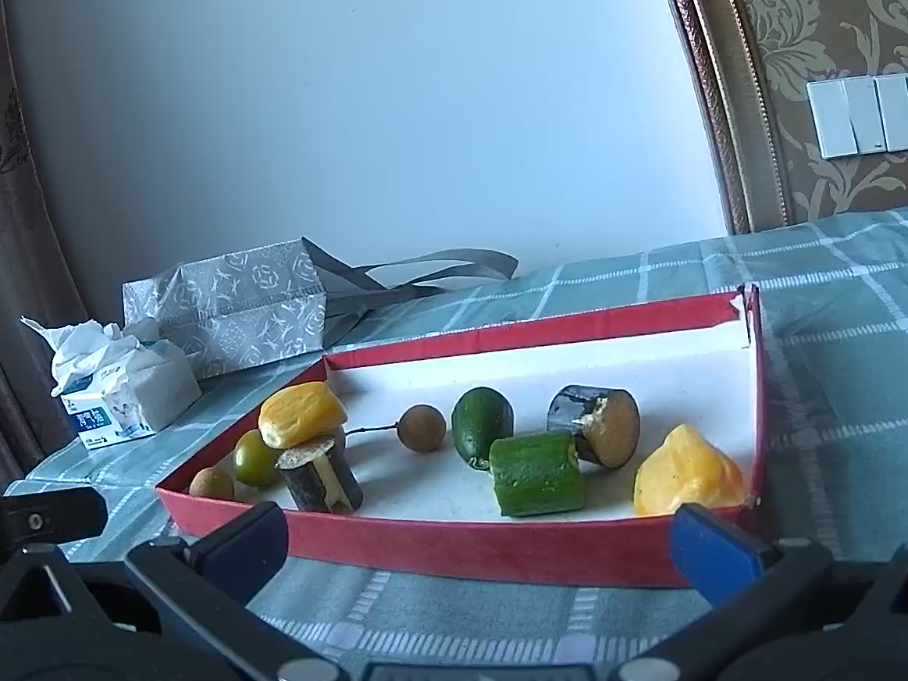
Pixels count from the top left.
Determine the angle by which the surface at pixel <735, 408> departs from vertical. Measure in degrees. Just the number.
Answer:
88
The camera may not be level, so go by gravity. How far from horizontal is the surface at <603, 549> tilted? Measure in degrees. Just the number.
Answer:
82
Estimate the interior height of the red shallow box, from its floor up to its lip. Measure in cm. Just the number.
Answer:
3.3
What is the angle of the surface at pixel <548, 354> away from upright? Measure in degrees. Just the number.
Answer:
24
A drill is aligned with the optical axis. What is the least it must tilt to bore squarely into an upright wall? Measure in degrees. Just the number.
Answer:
18
